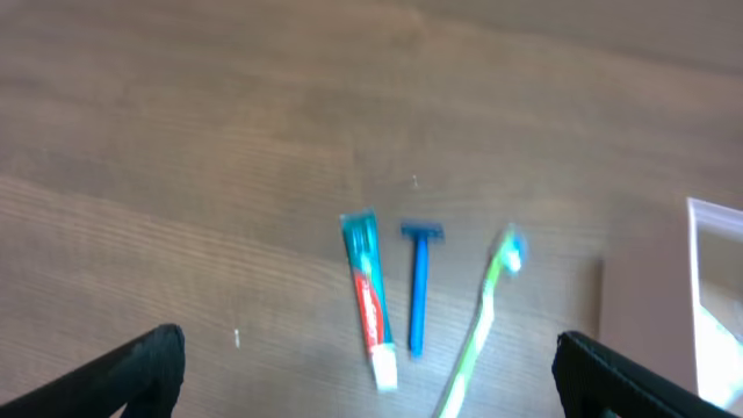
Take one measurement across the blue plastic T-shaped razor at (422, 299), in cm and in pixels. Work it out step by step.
Real size: about 11.0 cm
Edge pixels: (422, 222), (422, 345)
Apparent size = 345 - 222 = 123 px
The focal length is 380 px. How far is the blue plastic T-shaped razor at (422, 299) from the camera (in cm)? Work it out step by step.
Depth = focal length * real size / apparent size = 380 * 11.0 / 123 = 34.0 cm
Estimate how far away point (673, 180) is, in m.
0.396
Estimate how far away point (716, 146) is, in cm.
41.8
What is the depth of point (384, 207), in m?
0.367
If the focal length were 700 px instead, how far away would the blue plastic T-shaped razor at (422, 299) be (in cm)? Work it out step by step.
Depth = focal length * real size / apparent size = 700 * 11.0 / 123 = 62.6 cm
